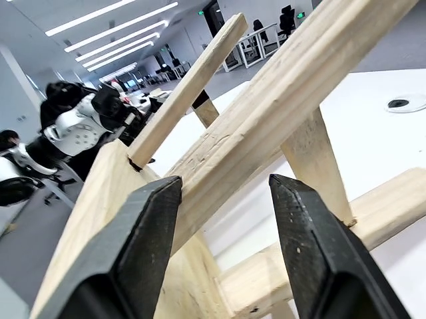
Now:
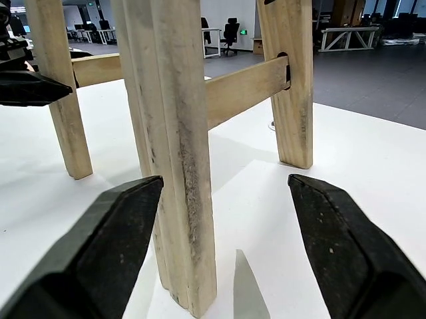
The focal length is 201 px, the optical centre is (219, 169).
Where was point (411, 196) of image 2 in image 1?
out of view
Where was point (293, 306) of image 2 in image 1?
out of view
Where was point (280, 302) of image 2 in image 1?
out of view
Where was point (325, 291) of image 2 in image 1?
on the gripper
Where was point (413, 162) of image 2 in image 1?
out of view
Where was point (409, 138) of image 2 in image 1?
out of view
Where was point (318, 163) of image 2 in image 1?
out of view
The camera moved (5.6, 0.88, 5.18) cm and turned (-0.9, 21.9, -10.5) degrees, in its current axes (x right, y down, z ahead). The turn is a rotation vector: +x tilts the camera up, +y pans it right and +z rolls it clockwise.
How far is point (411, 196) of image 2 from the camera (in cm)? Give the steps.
Same point in image 1: out of view, so can't triangulate
Depth by eye ~ 19.3 cm
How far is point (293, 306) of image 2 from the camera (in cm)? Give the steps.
Same point in image 1: out of view, so can't triangulate
Depth by eye ~ 12.6 cm
